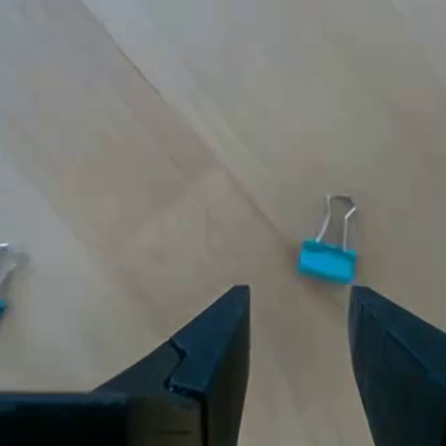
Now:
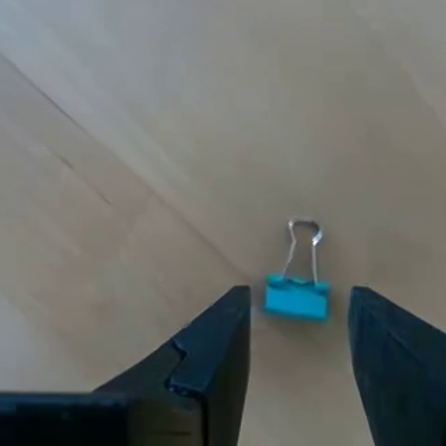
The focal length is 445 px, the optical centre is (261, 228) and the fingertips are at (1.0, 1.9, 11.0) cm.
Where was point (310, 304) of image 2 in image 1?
[338, 267]
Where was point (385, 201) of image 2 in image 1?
[412, 187]
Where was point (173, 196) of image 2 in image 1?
[233, 166]
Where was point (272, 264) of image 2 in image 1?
[310, 231]
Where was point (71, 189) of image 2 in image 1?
[147, 152]
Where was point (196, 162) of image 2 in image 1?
[254, 138]
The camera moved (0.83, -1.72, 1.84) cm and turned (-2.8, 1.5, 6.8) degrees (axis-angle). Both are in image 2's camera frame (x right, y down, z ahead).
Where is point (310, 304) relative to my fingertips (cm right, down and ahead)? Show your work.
In image 1: (338, 267)
Lens distortion: small
Corrected for the turn = (338, 267) rotated by (2.8, -1.5, -6.8) degrees = (329, 236)
Disparity in y = 236 − 304 = -68 px
Pixels from centre = 236 − 228 = 8 px
Depth = (focal length × move down − pixels from centre × move ahead) ÷ disparity = (445 × (-1.72) − 8 × 1.84) ÷ (-68) = (-765.4 − 14.72) ÷ (-68) = -780.12 ÷ (-68) = 11.5 cm
Right of the camera = (x − centre x) × depth ÷ focal length = (310 − 261) × 11.5 ÷ 445 = 1.3 cm
Down from the camera = (y − centre y) × depth ÷ focal length = (304 − 228) × 11.5 ÷ 445 = 2.0 cm
From the fingertips = (right, down, depth) − fingertips = (1.3, 2.0, 11.5) − (1.0, 1.9, 11.0) = (0.3, 0.1, 0.5) cm
Is that point where the fingertips would close? yes
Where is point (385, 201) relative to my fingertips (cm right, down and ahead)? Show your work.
In image 1: (412, 187)
Lens distortion: small
Corrected for the turn = (412, 187) rotated by (2.8, -1.5, -6.8) degrees = (393, 149)
Disparity in y = 149 − 201 = -52 px
Pixels from centre = 149 − 228 = -79 px
Depth = (focal length × move down − pixels from centre × move ahead) ÷ disparity = (445 × (-1.72) − (-79) × 1.84) ÷ (-52) = (-765.4 − (-145.36)) ÷ (-52) = -620.04 ÷ (-52) = 11.9 cm
Right of the camera = (x − centre x) × depth ÷ focal length = (385 − 261) × 11.9 ÷ 445 = 3.3 cm
Down from the camera = (y − centre y) × depth ÷ focal length = (201 − 228) × 11.9 ÷ 445 = -0.7 cm
From the fingertips = (right, down, depth) − fingertips = (3.3, -0.7, 11.9) − (1.0, 1.9, 11.0) = (2.3, -2.6, 0.9) cm
Is that point where the fingertips would close? no
